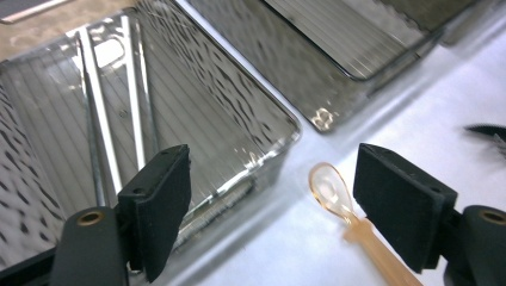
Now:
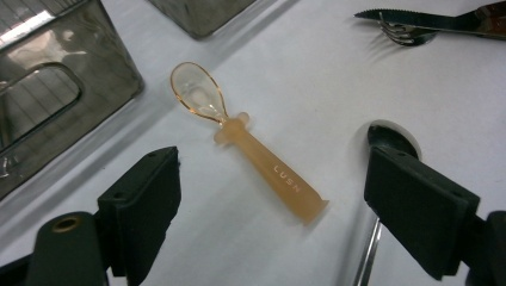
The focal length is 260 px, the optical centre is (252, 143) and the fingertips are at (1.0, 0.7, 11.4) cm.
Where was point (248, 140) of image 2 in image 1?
[376, 243]
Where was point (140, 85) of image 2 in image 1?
[276, 174]
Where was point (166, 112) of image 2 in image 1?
[296, 201]
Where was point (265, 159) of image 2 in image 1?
[393, 265]
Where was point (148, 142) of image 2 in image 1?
[281, 228]
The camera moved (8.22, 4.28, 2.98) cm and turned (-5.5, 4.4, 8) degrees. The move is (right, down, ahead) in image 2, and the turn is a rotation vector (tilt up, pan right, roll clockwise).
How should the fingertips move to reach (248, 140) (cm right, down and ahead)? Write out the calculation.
In image 1: (376, 243)
Lens distortion: small
Without the rotation = (376, 243) rotated by (5.5, -4.4, -8) degrees = (359, 197)
Shift in x = 359 − 248 = 111 px
Pixels from centre = 359 − 252 = 107 px
Depth = (focal length × move right − pixels from centre × move ahead) ÷ shift = (260 × 8.22 − 107 × 2.98) ÷ 111 = (2137.2 − 318.86) ÷ 111 = 1818.34 ÷ 111 = 16.4 cm
Right of the camera = (x − centre x) × depth ÷ focal length = (248 − 252) × 16.4 ÷ 260 = -0.3 cm
Down from the camera = (y − centre y) × depth ÷ focal length = (140 − 143) × 16.4 ÷ 260 = -0.2 cm
From the fingertips = (right, down, depth) − fingertips = (-0.3, -0.2, 16.4) − (1.0, 0.7, 11.4) = (-1.3, -0.9, 5.0) cm
Would closing now pinch that exact spot? no
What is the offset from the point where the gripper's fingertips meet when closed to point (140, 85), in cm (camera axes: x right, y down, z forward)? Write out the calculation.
In image 1: (276, 174)
Lens distortion: small
Without the rotation = (276, 174) rotated by (5.5, -4.4, -8) degrees = (258, 147)
Shift in x = 258 − 140 = 118 px
Pixels from centre = 258 − 252 = 6 px
Depth = (focal length × move right − pixels from centre × move ahead) ÷ shift = (260 × 8.22 − 6 × 2.98) ÷ 118 = (2137.2 − 17.88) ÷ 118 = 2119.32 ÷ 118 = 18.0 cm
Right of the camera = (x − centre x) × depth ÷ focal length = (140 − 252) × 18.0 ÷ 260 = -7.8 cm
Down from the camera = (y − centre y) × depth ÷ focal length = (85 − 143) × 18.0 ÷ 260 = -4.0 cm
From the fingertips = (right, down, depth) − fingertips = (-7.8, -4.0, 18.0) − (1.0, 0.7, 11.4) = (-8.8, -4.7, 6.6) cm
Would closing now pinch that exact spot? no
